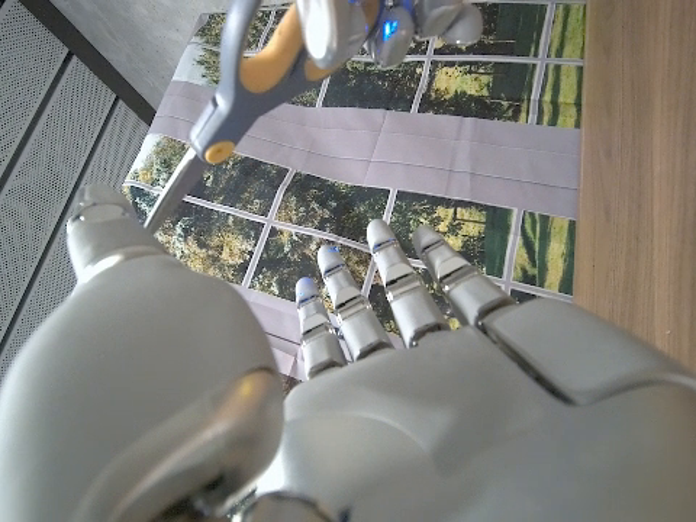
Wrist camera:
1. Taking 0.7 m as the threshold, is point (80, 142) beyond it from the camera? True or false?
True
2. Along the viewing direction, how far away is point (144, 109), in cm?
143.8 cm or so.
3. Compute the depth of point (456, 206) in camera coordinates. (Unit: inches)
Depth: 21.5 in.
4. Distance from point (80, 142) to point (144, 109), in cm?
It's about 33.5 cm.
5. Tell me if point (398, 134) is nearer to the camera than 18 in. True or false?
False
